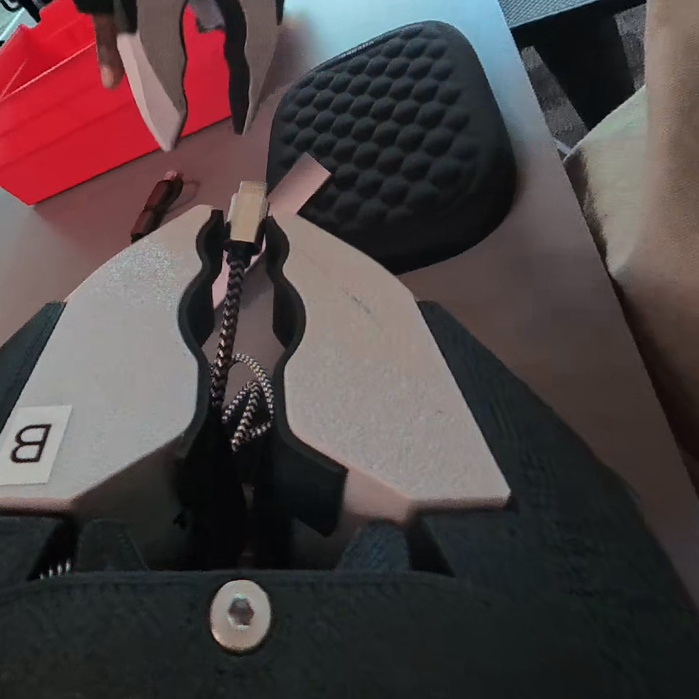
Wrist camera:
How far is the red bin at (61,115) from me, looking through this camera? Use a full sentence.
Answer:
The red bin at (61,115) sits 0.353 meters from the camera.
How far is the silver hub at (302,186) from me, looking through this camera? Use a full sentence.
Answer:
The silver hub at (302,186) sits 0.251 meters from the camera.
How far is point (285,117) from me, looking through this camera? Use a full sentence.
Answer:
Point (285,117) sits 0.310 meters from the camera.
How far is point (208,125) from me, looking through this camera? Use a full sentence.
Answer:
Point (208,125) sits 0.381 meters from the camera.
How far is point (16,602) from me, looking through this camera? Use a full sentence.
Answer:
Point (16,602) sits 0.050 meters from the camera.
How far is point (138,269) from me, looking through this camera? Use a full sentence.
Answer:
Point (138,269) sits 0.095 meters from the camera.
